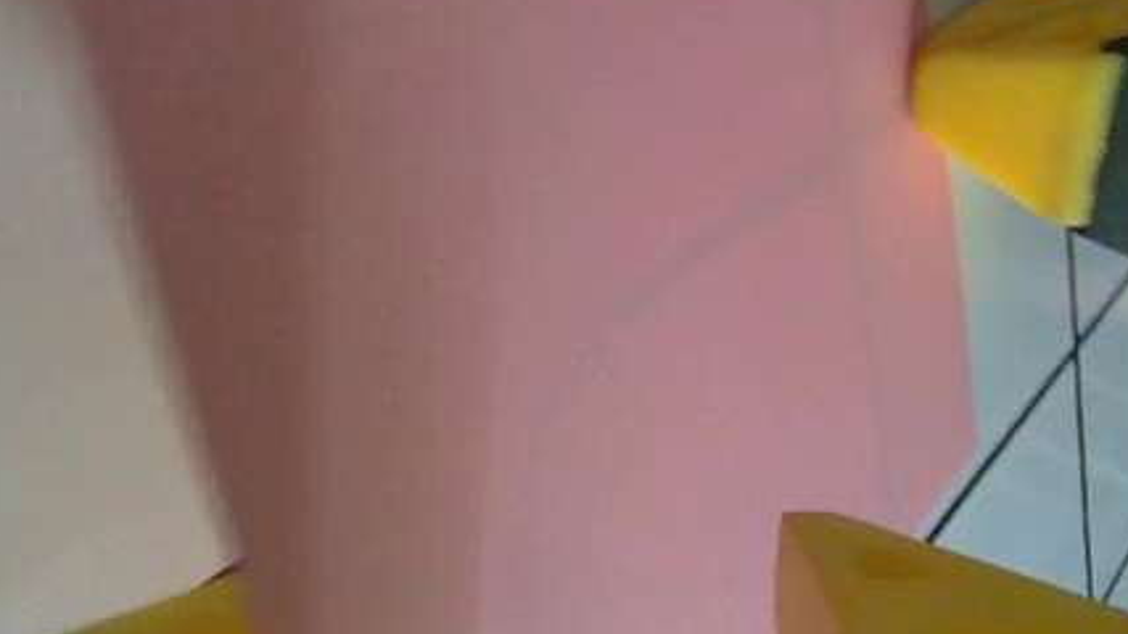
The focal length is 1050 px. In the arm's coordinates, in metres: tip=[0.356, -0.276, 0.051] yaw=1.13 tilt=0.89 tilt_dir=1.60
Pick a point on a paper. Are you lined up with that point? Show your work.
Paper: pixel (534, 70)
Where the gripper would land if lowered straight down: (366, 452)
Error right in the image ≈ 0.026 m
Error up in the image ≈ 0.043 m
Image right, in the arm's axes = (cos(yaw), sin(yaw)) = (cos(1.13), sin(1.13)) = (0.427, 0.904)
Image up, in the arm's axes = (-sin(yaw), cos(yaw)) = (-0.904, 0.427)
Move = error right × image right + error up × image up = 0.026 × (0.427, 0.904) + 0.043 × (-0.904, 0.427) = (-0.028, 0.042) m
Target = tip + move = (0.356, -0.276) + (-0.028, 0.042) = (0.328, -0.234) m
Distance to move = √((-0.028)² + 0.042²) = 0.050 m
Lined up (within 0.02 m)? 0.050 ≥ 0.02, so no
